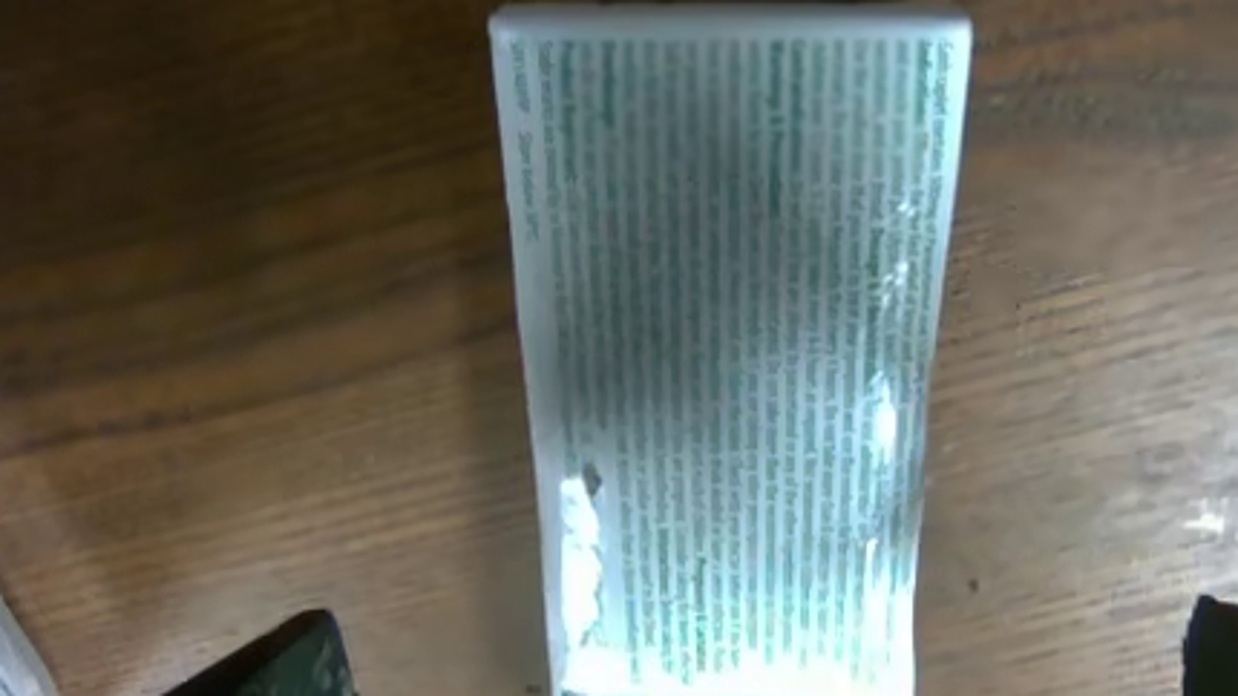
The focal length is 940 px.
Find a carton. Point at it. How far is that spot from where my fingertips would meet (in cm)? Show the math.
Where the fingertips would meet: at (729, 664), depth ≈ 9.5 cm
Carton: at (726, 326), depth ≈ 10.6 cm
Ahead = object depth − fingertip depth = 10.6 − 9.5 = 1.1 cm
Right of the fingertips ≈ 0.0 cm
Down from the fingertips ≈ -3.4 cm
Straight-line distance = √(ahead² + right² + down²) = √(1.1² + 0.0² + (-3.4)²) = 3.6 cm
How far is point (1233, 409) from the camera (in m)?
0.140
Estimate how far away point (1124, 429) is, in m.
0.141
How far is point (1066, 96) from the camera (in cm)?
12.7
